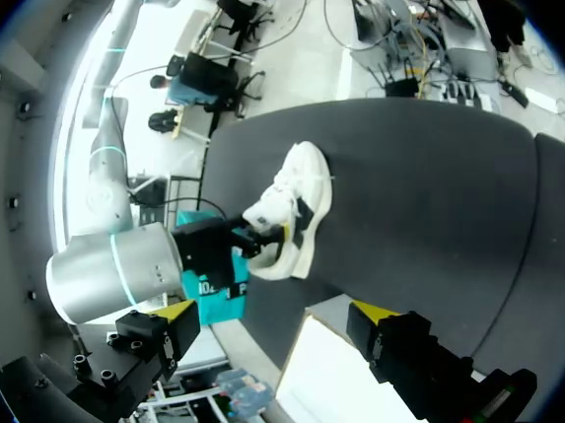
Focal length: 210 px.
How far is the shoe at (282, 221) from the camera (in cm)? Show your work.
True size ≈ 28.3 cm
Edge pixels: (264, 279), (309, 142)
Apparent size = √((309 − 264)² + (279 − 142)²) = 144 px
Depth = focal length × true size / apparent size = 210 × 28.3 / 144 = 41.3 cm
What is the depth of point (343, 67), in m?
1.099
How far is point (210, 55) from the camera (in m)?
2.394
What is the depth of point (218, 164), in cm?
88.2
